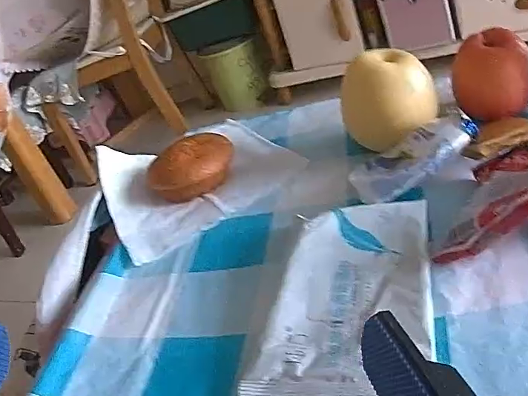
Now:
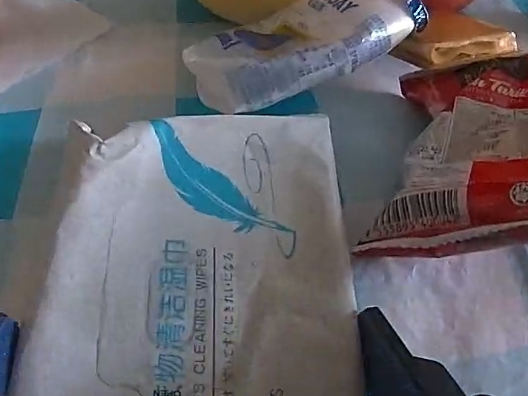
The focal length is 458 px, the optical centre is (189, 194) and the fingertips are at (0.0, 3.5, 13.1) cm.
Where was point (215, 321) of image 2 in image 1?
[362, 292]
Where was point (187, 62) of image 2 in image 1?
[351, 181]
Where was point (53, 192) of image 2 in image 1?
[284, 249]
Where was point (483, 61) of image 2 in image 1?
[516, 146]
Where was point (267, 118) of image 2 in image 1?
[392, 204]
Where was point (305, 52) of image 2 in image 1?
[408, 166]
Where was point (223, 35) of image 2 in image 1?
[368, 162]
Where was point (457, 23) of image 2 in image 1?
[504, 124]
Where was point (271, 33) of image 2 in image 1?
[395, 156]
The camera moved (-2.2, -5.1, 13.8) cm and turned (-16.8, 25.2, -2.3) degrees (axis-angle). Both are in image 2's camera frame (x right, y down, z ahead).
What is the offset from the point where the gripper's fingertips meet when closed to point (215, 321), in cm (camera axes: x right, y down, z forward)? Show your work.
In image 1: (362, 292)
Lens distortion: significant, but it mostly cancels in the depth
Corrected for the turn = (362, 292) rotated by (16.8, -25.2, 2.3) degrees = (149, 155)
Shift in y = 155 - 321 = -166 px
Pixels from centre = 155 - 194 = -39 px
Depth = (focal length * move down - pixels from centre * move ahead) / shift = (458 * (-5.1) - (-39) * 13.8) / (-166) = (-2335.8 - (-538.2)) / (-166) = -1797.6 / (-166) = 10.8 cm
Right of the camera = (x - centre x) * depth / focal length = (215 - 189) * 10.8 / 458 = 0.6 cm
Down from the camera = (y - centre y) * depth / focal length = (321 - 194) * 10.8 / 458 = 3.0 cm
Offset = (right, down, depth) - fingertips = (0.6, 3.0, 10.8) - (0.0, 3.5, 13.1) = (0.6, -0.5, -2.3) cm
Would the fingertips close on that exact spot? yes
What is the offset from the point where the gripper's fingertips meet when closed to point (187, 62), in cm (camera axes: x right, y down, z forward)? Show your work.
In image 1: (351, 181)
Lens distortion: too large to triangulate
Depth by eye ≈ 16.6 cm
Right of the camera = (x - centre x) * depth / focal length = (187 - 189) * 16.6 / 458 = -0.1 cm
Down from the camera = (y - centre y) * depth / focal length = (62 - 194) * 16.6 / 458 = -4.8 cm
Offset = (right, down, depth) - fingertips = (-0.1, -4.8, 16.6) - (0.0, 3.5, 13.1) = (-0.1, -8.3, 3.5) cm
Would the fingertips close on that exact spot? no
